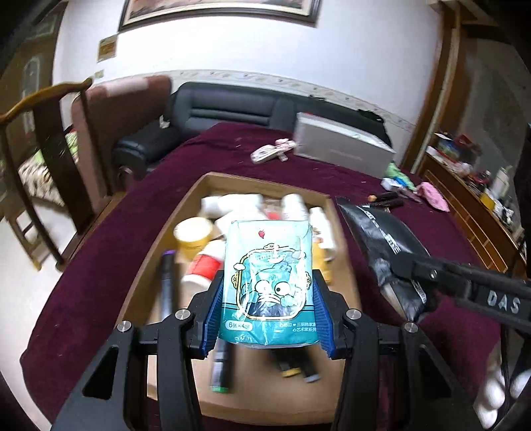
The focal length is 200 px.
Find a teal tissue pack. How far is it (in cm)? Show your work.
Location: (268, 298)
Edges: (223, 285), (311, 282)
Size in pixels = √((311 − 223)² + (285 − 282)²) = 88 px
True size ≈ 4.8 cm
Depth = focal length × true size ÷ size in pixels = 200 × 4.8 ÷ 88 = 10.9 cm
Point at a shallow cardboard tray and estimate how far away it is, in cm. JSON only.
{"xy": [262, 398], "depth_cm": 12.3}
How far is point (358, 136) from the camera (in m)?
0.622
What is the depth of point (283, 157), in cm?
48.9
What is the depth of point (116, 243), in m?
0.204
